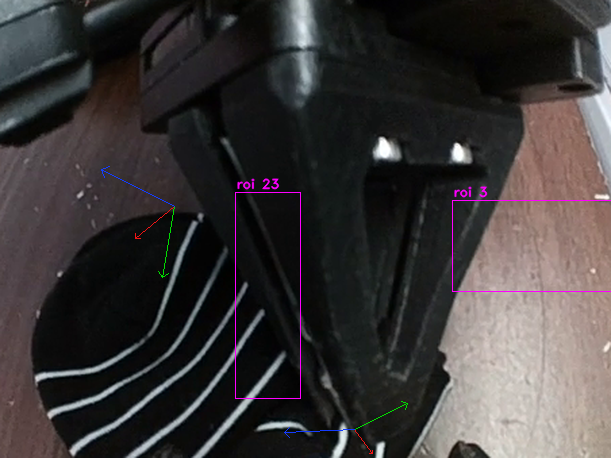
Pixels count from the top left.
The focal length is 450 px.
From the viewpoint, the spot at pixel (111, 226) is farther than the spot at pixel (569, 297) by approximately three centimetres.
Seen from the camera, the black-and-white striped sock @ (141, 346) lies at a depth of twelve centimetres.
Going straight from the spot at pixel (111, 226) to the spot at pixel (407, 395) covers twelve centimetres.
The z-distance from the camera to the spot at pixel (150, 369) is twelve centimetres.
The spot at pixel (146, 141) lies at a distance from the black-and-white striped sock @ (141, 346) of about nine centimetres.
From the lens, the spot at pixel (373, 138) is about seven centimetres away.
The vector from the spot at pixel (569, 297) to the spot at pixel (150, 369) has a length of thirteen centimetres.
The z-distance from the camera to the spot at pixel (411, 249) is nine centimetres.
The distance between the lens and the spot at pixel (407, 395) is nine centimetres.
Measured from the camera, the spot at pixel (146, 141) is eighteen centimetres away.
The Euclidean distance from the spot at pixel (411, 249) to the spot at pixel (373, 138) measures three centimetres.
